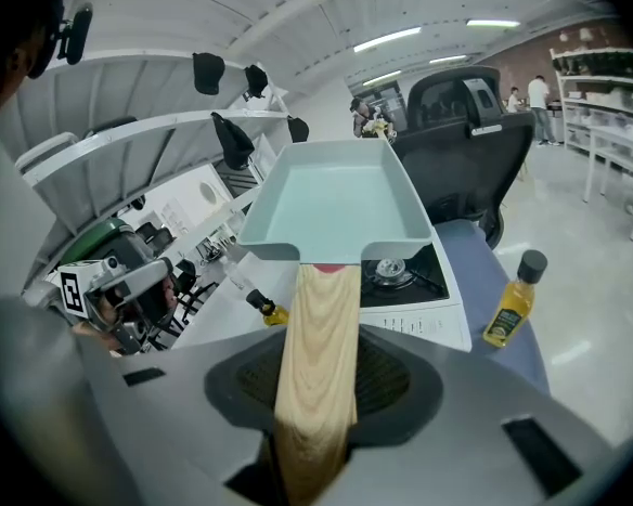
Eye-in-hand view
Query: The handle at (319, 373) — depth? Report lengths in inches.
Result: About 3.2 inches from the camera.
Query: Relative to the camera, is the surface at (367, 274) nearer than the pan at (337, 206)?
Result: No.
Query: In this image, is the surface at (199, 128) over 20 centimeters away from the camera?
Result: Yes.
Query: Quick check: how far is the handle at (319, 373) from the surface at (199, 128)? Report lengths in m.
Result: About 0.969 meters.
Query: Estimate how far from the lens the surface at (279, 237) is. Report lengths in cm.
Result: Approximately 15.5 centimeters.
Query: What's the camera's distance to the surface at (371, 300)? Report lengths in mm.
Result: 328 millimeters or so.
